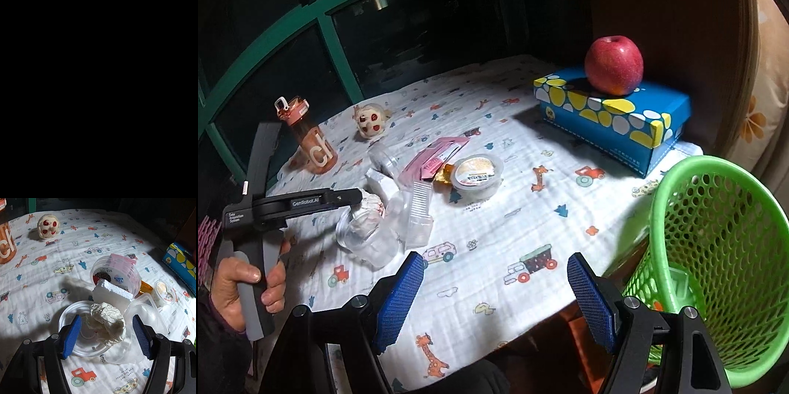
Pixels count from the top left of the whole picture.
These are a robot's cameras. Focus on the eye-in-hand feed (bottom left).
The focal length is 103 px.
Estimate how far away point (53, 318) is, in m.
0.16
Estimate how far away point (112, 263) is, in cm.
15.2
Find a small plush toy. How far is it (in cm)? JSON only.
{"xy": [49, 226], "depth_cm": 23.0}
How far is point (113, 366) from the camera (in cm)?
14.2
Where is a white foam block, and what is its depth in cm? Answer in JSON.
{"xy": [109, 294], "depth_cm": 15.1}
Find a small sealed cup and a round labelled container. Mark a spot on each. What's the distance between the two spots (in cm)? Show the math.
Small sealed cup: at (163, 292), depth ≈ 21.9 cm
Round labelled container: at (115, 273), depth ≈ 15.4 cm
Offset in the image plane ≈ 12.7 cm
Depth offset = 21.9 - 15.4 = 6.5 cm
Straight-line distance = √(offset in the image plane² + depth offset²) = √(12.7² + 6.5²) = 14.3 cm
